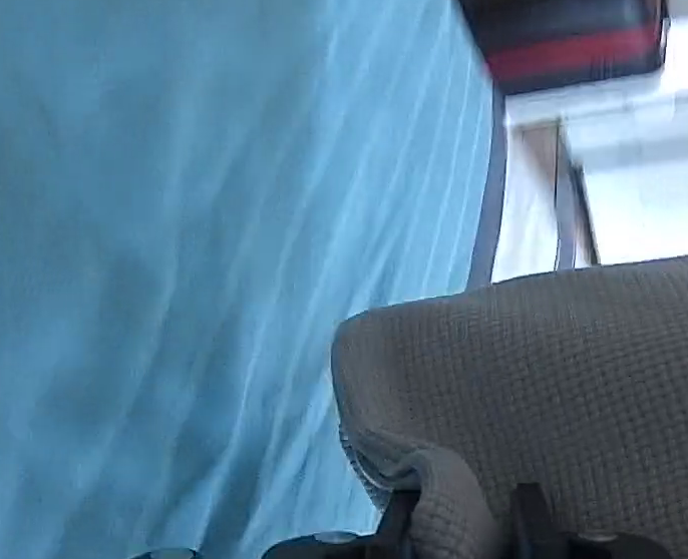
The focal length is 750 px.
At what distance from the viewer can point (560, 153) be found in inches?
109.30

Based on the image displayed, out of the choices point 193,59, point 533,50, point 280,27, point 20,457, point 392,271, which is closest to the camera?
point 20,457

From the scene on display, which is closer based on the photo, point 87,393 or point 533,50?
point 87,393

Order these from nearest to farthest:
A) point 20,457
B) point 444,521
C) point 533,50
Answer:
1. point 444,521
2. point 20,457
3. point 533,50

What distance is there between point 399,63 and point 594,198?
2.81 m

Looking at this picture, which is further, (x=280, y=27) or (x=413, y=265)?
(x=413, y=265)

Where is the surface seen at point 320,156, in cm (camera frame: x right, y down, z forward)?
(-0.9, -4.6, 27.9)

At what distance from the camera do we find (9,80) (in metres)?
0.16

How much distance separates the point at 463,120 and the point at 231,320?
0.838ft

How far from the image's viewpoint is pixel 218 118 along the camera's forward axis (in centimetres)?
22.8

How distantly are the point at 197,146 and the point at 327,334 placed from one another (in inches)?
3.27

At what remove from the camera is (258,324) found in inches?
9.03

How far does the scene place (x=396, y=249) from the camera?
32.3cm

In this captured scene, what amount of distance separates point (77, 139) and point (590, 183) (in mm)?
3002

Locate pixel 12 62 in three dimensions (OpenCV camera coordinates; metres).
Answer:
(-0.080, -0.052, 0.162)

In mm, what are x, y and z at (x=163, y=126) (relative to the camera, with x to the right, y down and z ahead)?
(-52, -43, 206)

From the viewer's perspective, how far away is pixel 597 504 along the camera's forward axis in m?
0.12

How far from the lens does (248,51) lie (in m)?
0.25

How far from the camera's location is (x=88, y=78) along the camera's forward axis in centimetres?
18.3

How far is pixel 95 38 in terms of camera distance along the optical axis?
0.19 meters

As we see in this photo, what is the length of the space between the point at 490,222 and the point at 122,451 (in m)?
0.32

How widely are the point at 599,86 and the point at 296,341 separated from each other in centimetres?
110.6

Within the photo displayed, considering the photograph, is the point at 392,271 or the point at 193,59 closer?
the point at 193,59
